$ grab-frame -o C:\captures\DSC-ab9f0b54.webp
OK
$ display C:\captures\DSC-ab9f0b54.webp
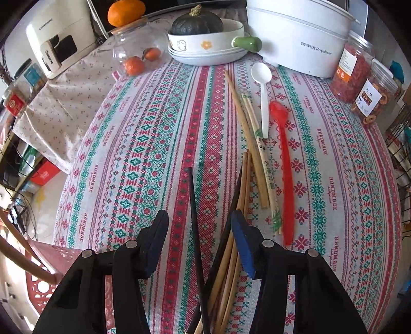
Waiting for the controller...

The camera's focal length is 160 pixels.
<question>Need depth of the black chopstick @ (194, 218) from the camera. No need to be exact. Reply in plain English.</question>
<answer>15 centimetres or so.</answer>
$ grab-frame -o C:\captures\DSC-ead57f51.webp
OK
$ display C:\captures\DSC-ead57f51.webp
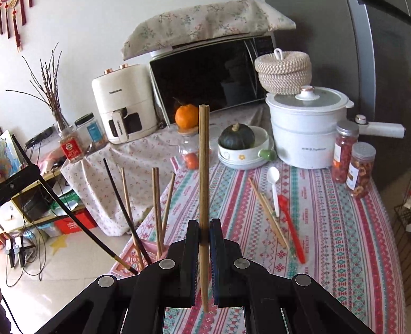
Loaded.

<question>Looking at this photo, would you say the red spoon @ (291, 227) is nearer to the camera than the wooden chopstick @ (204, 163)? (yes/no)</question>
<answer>No</answer>
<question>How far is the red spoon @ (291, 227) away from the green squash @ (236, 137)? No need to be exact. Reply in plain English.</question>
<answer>Roughly 28 centimetres.</answer>
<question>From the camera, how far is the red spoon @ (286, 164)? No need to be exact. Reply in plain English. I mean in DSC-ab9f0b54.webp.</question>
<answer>It's 16 centimetres away.</answer>
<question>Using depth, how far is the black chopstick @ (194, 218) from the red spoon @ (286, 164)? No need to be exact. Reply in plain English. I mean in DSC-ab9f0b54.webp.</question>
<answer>That's roughly 12 centimetres.</answer>
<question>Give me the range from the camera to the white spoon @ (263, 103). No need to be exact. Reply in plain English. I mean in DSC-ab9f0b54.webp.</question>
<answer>It's roughly 19 centimetres from the lens.</answer>
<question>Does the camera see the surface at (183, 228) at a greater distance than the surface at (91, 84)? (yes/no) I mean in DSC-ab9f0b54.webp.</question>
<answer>No</answer>
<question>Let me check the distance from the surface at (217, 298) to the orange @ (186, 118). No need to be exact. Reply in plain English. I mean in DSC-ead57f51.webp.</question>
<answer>Approximately 55 centimetres.</answer>
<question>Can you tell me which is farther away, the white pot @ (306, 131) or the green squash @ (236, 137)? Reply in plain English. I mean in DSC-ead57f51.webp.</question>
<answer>That's the green squash.</answer>
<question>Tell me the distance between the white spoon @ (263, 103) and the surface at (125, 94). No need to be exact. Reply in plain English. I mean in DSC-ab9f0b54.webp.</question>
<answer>About 25 centimetres apart.</answer>
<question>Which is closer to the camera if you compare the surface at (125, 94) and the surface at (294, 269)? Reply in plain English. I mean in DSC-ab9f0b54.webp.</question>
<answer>That would be the surface at (294, 269).</answer>
